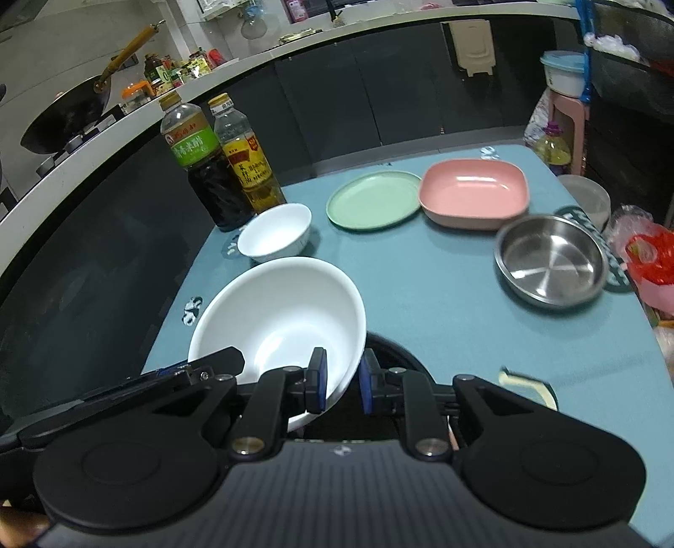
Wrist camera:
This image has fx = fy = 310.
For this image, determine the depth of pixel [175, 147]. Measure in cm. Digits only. 39.0
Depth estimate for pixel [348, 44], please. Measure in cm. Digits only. 112.0
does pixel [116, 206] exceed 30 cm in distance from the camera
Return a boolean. true
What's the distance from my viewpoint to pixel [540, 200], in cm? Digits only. 33.0
